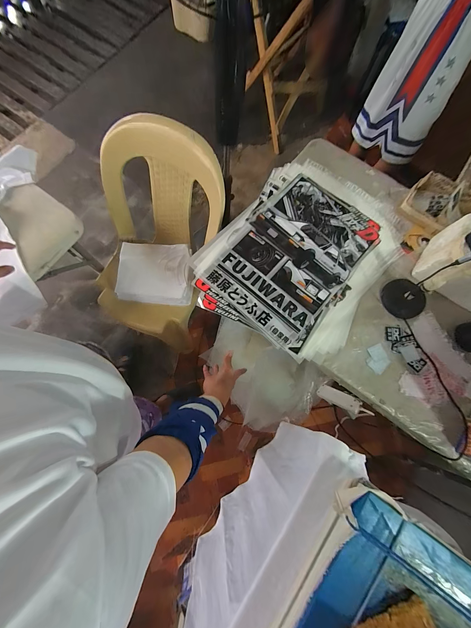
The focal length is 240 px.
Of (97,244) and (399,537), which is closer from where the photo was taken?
(399,537)

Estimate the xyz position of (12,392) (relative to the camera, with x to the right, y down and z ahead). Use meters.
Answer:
(-0.213, 0.076, 0.212)

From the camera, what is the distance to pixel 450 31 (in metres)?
0.829

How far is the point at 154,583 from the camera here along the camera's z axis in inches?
41.45

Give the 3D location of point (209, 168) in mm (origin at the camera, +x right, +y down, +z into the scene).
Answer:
(-79, -422, 729)

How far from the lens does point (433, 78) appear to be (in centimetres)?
91.6

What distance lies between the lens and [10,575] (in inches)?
4.62

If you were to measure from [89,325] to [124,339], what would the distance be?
21.6 cm

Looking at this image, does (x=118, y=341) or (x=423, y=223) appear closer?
(x=423, y=223)

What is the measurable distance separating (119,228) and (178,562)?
1575 mm

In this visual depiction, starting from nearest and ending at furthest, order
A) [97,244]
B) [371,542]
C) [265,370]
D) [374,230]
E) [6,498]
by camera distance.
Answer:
[6,498], [371,542], [374,230], [265,370], [97,244]

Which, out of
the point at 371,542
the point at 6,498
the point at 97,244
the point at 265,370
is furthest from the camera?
the point at 97,244

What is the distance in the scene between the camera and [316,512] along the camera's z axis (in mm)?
405

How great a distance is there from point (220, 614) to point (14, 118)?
3.072m

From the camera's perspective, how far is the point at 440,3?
2.681 feet

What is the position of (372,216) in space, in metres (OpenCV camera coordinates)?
(0.401, -0.281, 0.740)

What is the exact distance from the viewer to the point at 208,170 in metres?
0.733

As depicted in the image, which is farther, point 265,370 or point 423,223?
point 265,370

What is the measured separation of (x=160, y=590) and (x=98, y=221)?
2.157 metres

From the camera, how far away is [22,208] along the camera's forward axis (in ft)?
2.214

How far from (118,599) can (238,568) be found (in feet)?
1.458

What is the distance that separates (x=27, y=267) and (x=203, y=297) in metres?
0.501

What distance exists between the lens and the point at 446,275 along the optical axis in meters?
0.545
